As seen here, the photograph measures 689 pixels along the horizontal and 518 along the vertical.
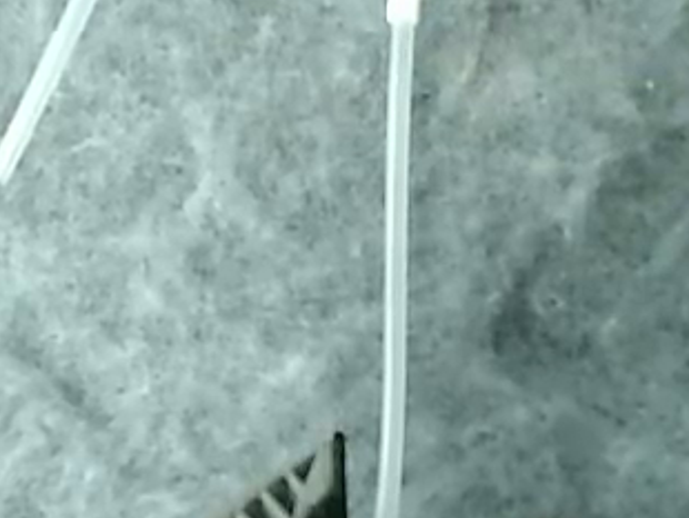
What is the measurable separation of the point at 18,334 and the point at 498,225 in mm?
69

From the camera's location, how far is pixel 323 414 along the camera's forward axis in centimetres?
13.4

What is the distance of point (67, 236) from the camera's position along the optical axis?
14.6 cm

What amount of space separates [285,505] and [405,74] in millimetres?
58

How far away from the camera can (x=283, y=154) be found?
139 mm

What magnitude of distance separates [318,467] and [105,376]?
4.0cm

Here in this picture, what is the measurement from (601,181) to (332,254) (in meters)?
0.037

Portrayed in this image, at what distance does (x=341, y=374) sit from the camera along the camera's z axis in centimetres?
13.3

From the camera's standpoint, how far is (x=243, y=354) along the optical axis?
0.137 m

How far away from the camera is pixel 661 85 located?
12.7cm

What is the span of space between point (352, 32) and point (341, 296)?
35 millimetres

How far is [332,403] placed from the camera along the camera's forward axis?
0.438 feet

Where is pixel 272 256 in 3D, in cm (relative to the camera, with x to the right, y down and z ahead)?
(-1.0, 0.0, 13.8)

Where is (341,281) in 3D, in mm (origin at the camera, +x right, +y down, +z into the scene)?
(0, 3, 135)

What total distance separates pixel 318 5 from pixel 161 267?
0.136 ft

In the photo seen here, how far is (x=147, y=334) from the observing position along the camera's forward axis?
0.141 metres

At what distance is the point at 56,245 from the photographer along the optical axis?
146 mm

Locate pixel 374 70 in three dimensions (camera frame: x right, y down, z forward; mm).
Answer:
(4, -25, 137)
